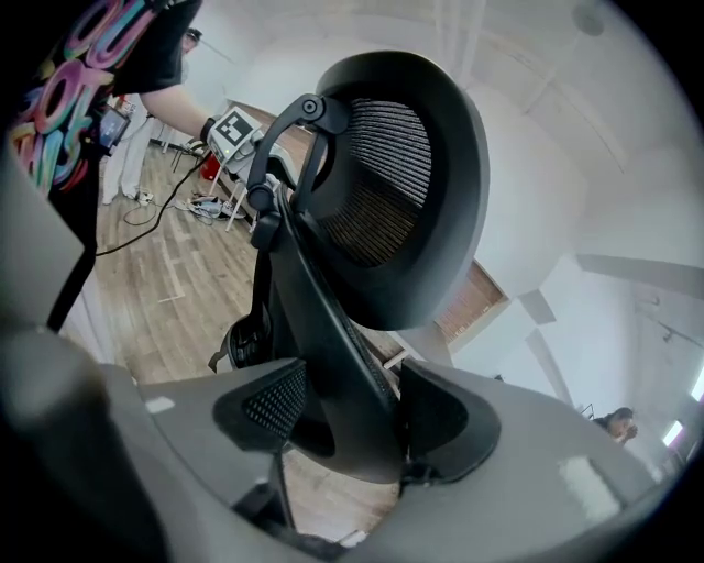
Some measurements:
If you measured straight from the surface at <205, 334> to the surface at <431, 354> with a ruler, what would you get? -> The distance is about 55.1 in.
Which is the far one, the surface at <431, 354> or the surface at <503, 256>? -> The surface at <503, 256> is further away.
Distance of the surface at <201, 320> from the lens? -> 32.2 in, roughly.
